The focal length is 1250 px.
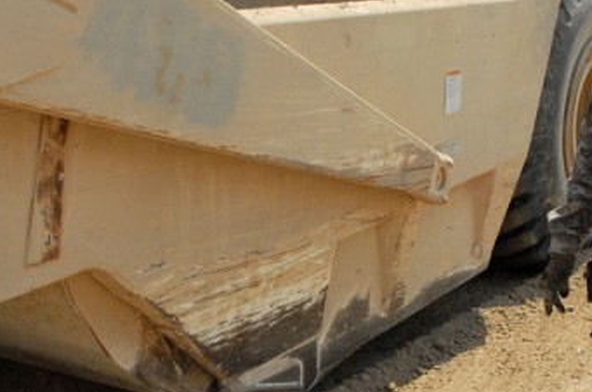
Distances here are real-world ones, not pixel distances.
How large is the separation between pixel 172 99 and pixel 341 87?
2.38 ft

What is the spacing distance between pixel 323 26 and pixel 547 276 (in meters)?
0.95

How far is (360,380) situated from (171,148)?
1.46 meters

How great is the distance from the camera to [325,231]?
3.80m

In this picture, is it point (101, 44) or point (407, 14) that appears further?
point (407, 14)

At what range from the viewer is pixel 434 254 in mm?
4622

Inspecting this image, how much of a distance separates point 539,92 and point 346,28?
5.34 ft

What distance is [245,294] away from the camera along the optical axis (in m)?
3.56

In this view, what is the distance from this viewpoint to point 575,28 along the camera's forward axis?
5377mm

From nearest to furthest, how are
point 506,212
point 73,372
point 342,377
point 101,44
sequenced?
point 101,44 < point 73,372 < point 342,377 < point 506,212

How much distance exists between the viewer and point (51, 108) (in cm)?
265

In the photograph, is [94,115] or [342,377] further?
[342,377]

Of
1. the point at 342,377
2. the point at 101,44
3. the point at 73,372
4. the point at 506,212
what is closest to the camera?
the point at 101,44

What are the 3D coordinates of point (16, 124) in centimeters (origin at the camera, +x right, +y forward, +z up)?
(-60, 272, 16)

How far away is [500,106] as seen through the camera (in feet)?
15.7

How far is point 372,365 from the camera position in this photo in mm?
4467

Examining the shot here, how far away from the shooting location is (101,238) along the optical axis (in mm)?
2994

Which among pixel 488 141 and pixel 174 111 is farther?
pixel 488 141

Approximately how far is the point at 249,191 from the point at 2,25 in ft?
3.69

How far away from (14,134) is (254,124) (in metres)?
0.71

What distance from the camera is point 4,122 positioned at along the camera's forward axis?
2.69m

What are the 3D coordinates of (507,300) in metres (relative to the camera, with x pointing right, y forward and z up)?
(0.91, 5.37, -0.45)

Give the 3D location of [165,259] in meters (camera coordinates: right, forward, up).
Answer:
(-0.33, 3.21, -0.16)
